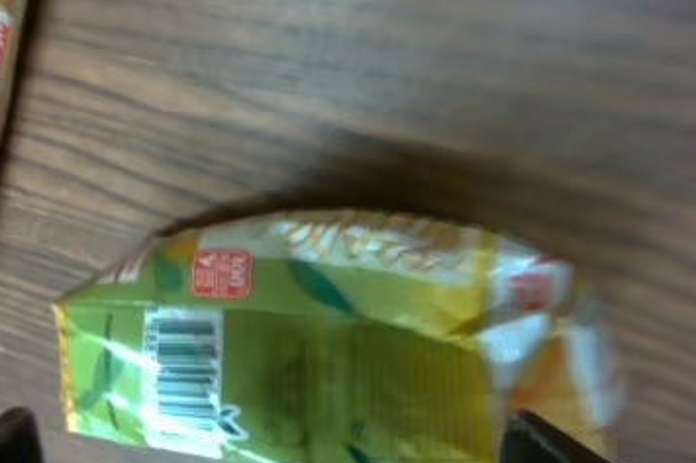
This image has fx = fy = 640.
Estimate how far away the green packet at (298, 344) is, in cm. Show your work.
True span ≈ 13.2 cm
Endpoints: (61, 344), (610, 344)
Span in pixels = 610 - 61 = 549 px
Distance from the camera = focal length * true span / span in pixels = 640 * 13.2 / 549 = 15.4 cm
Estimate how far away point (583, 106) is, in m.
0.165
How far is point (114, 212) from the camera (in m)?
0.209
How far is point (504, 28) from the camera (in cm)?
16.4
